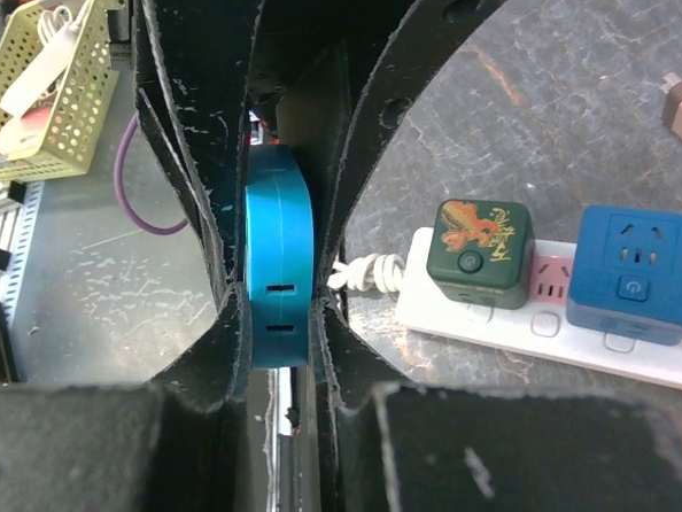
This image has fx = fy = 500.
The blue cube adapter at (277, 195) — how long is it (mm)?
Based on the photo, the length of the blue cube adapter at (277, 195) is estimated at 64 millimetres.
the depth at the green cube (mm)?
From the lens, the green cube is about 303 millimetres away.
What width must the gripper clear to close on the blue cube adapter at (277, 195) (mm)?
The blue cube adapter at (277, 195) is roughly 17 millimetres across.
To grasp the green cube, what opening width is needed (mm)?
A gripper closing on the green cube needs an opening of about 59 millimetres.
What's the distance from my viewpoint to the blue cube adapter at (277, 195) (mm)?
The camera sees the blue cube adapter at (277, 195) at a depth of 128 millimetres.
